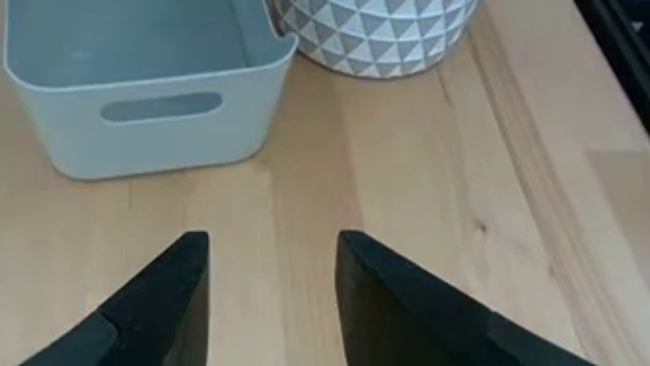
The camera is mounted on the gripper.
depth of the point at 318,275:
12.7 in
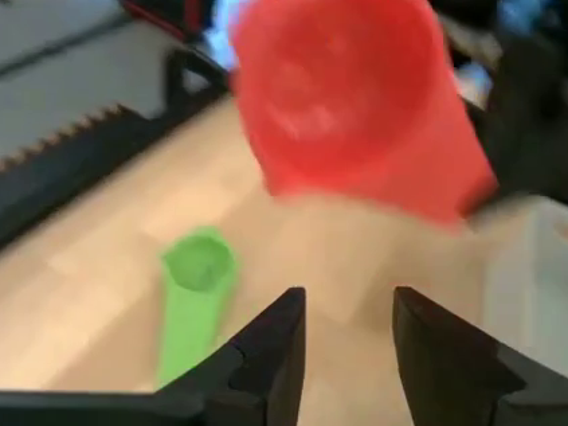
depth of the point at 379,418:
12.0 in
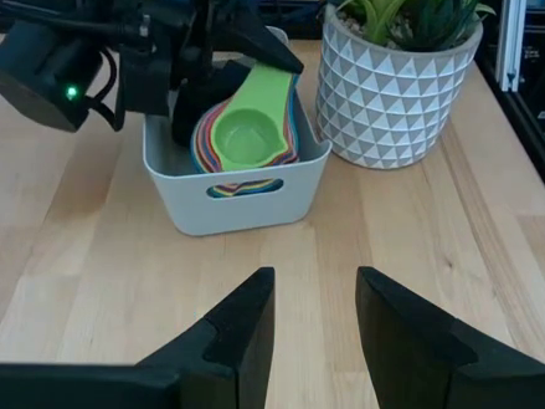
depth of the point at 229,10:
11.9 in
